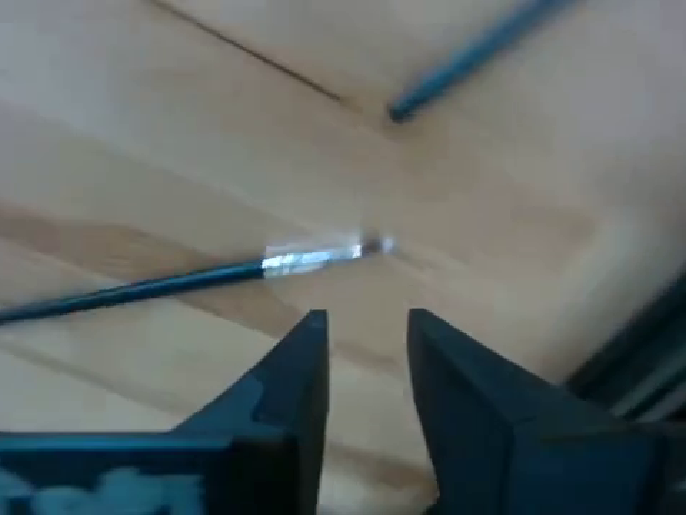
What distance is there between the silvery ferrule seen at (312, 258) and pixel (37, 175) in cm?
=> 8.7 centimetres
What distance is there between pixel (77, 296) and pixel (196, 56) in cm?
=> 9.6 centimetres
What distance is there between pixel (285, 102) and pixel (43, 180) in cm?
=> 7.8 centimetres
